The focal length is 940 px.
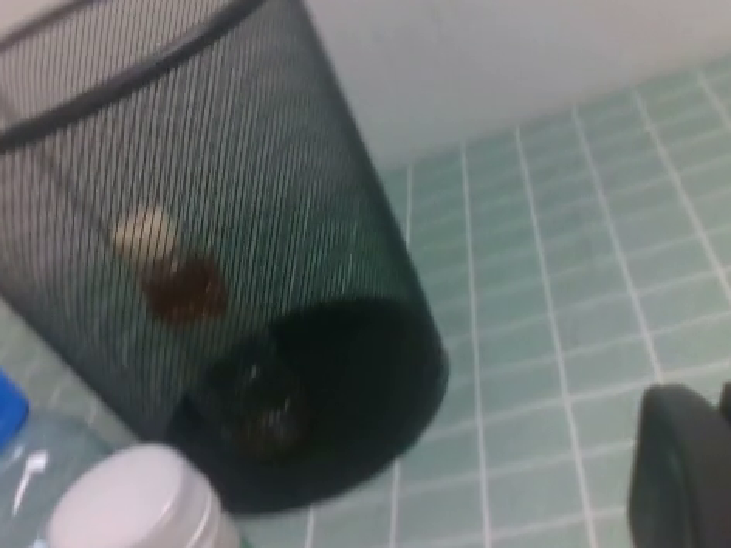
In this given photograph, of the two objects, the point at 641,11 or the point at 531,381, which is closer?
the point at 531,381

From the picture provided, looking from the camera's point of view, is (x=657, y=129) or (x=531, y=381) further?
(x=657, y=129)

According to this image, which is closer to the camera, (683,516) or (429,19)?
(683,516)

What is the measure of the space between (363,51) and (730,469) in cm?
67.7

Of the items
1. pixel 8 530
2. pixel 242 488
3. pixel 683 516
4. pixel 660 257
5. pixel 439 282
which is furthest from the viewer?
pixel 439 282

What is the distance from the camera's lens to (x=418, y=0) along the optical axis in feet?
2.354

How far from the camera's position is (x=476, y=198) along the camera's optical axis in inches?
31.31

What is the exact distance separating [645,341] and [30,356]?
1.827 feet

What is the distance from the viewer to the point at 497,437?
1.783 feet

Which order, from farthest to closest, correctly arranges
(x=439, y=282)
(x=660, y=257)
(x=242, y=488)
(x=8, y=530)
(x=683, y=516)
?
(x=439, y=282), (x=660, y=257), (x=242, y=488), (x=8, y=530), (x=683, y=516)

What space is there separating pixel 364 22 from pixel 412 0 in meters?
0.040

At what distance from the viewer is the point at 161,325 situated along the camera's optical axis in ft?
1.481

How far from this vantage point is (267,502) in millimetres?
523

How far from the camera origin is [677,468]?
9.5 cm

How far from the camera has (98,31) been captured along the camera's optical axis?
21.45 inches

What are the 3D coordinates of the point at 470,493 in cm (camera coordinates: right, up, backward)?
(5.7, -12.0, -51.5)

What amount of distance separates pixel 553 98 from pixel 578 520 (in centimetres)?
40.7

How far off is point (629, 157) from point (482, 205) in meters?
0.121

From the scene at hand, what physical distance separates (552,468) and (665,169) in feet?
0.973

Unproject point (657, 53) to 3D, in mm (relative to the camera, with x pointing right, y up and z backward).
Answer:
(231, 175, -753)

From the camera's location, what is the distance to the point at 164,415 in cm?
48.8

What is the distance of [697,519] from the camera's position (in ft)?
0.278

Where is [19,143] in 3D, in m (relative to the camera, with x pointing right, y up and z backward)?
(-0.137, 0.052, -0.375)
